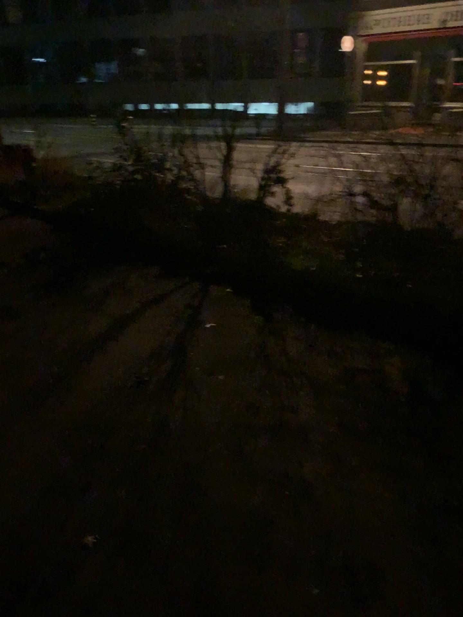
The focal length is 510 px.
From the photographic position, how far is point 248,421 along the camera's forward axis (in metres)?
2.43

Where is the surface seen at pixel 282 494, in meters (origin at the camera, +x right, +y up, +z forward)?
(0.20, -0.74, 1.97)

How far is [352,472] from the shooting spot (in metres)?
2.07

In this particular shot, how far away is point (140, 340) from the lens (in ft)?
10.9

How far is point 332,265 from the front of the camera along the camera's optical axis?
3848 mm

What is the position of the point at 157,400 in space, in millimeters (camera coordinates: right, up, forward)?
(-380, -507, 2631)

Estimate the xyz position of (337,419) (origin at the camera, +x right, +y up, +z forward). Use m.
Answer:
(0.51, -0.56, 2.42)

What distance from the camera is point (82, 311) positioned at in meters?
3.85

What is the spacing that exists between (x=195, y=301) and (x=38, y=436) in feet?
5.96

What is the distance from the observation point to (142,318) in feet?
12.0

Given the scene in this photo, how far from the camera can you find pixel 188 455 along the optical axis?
7.22 feet

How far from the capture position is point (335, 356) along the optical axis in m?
3.02

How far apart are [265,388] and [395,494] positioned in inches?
36.3

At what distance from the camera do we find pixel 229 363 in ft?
9.77
